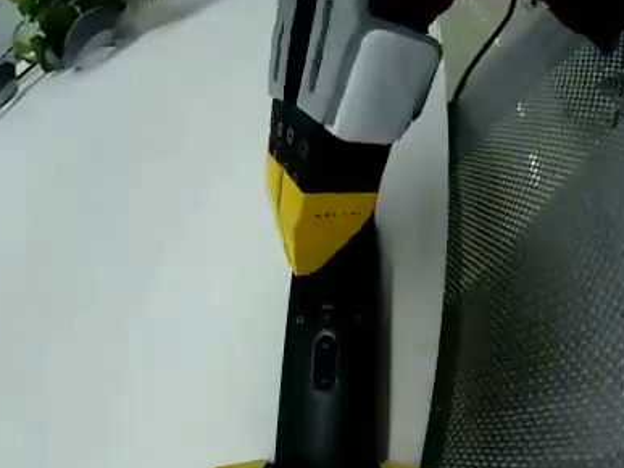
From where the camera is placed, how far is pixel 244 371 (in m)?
0.13

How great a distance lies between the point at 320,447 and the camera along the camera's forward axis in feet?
0.33

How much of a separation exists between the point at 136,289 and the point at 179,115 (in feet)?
0.51

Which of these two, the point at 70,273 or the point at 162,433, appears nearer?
the point at 162,433

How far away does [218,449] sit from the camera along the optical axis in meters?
0.11

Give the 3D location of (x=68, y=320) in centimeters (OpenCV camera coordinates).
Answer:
(-13.8, 4.2, 15.2)

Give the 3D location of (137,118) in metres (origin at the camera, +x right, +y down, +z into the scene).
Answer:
(-0.149, -0.105, 0.257)

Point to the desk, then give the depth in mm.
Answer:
(84, 315), 153 mm

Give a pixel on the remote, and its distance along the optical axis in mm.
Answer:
(326, 396), 112 mm

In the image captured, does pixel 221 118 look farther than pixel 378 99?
Yes

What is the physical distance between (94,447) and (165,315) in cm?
7.7

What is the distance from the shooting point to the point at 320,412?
4.27 inches

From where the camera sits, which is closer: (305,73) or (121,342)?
(305,73)

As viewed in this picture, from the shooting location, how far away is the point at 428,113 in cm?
23.2

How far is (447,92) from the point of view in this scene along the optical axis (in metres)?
0.25

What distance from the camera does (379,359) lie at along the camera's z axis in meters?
0.13

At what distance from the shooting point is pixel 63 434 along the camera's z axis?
0.377ft

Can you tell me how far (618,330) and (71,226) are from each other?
0.958 feet

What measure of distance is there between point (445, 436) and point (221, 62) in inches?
13.79
